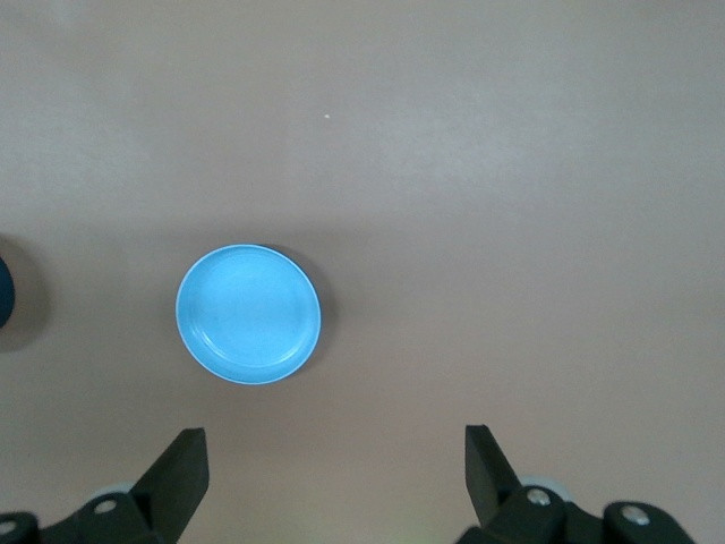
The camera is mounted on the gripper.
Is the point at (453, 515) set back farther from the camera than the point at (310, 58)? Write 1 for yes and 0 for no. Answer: 1
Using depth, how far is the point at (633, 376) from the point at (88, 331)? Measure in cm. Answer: 78.4
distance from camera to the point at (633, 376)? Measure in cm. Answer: 61.4
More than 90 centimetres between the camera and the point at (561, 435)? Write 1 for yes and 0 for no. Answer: 0
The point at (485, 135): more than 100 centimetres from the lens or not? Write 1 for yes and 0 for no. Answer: 0
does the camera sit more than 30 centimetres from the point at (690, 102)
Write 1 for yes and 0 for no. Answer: 1
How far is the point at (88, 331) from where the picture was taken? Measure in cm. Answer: 63.2
